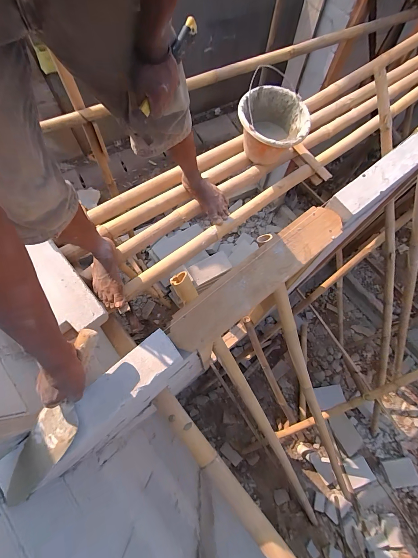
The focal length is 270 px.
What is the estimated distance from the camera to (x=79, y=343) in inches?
18.57

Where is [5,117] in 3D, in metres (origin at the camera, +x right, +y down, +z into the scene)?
(-0.302, -0.238, 0.403)

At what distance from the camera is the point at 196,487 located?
1.68m

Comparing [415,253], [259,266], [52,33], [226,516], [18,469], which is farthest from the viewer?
[226,516]

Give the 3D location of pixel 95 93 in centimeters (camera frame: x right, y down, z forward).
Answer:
(-22.2, -36.3, 53.3)

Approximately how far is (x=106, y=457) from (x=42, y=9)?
1.13 meters

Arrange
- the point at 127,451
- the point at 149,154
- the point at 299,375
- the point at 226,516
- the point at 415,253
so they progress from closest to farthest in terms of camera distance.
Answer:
the point at 149,154 → the point at 127,451 → the point at 299,375 → the point at 415,253 → the point at 226,516

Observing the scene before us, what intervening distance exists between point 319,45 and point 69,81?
1.57 meters

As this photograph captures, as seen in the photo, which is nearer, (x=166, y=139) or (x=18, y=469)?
(x=18, y=469)

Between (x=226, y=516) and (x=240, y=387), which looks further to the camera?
(x=226, y=516)

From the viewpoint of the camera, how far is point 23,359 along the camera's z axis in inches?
32.23

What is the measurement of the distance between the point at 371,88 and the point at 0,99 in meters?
1.53

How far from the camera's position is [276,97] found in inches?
42.44

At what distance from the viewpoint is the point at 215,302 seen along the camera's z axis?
64.7 cm

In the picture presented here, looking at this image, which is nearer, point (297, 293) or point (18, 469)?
point (18, 469)

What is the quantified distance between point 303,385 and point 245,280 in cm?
104.6

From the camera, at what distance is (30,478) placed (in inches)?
18.26

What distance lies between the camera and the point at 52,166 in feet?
1.69

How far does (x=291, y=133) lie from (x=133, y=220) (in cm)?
72.5

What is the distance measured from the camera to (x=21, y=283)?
33.0 cm

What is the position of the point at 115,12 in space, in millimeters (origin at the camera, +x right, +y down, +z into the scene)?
(-151, -430, 439)

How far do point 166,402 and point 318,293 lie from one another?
1.72m

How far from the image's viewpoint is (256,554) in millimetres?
1733
